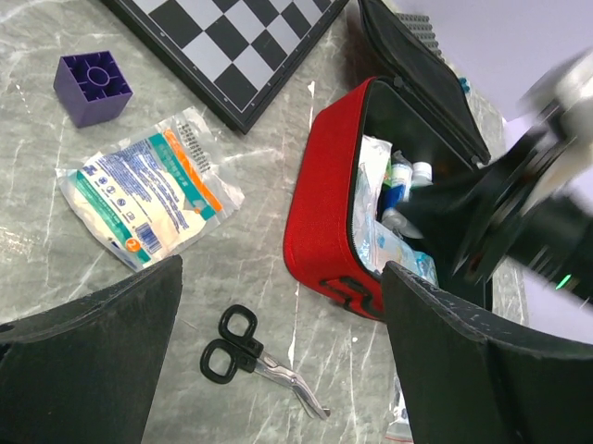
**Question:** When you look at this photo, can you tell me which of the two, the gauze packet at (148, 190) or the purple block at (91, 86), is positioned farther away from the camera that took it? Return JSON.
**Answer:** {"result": "gauze packet"}

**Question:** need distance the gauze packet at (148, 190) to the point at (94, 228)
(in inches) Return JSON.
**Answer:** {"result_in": 1.9}

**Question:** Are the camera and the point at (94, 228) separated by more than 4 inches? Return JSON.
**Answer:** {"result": true}

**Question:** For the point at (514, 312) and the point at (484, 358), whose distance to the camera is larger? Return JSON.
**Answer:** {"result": "point at (514, 312)"}

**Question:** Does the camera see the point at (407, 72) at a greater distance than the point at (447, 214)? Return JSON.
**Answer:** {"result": true}

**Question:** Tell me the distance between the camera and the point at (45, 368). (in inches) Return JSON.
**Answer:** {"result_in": 2.7}

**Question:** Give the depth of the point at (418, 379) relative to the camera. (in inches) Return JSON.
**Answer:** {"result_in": 4.1}

